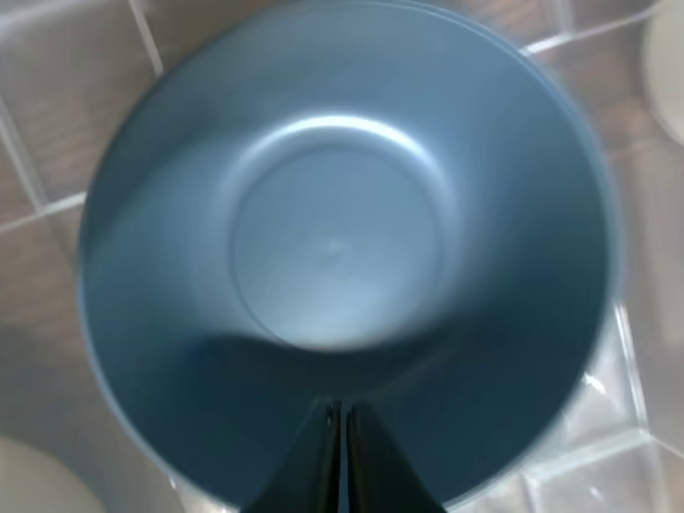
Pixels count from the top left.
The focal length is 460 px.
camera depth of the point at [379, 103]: 18.2 cm
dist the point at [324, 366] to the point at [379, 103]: 11.4 cm
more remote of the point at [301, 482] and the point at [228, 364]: the point at [228, 364]
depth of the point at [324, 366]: 20.6 cm
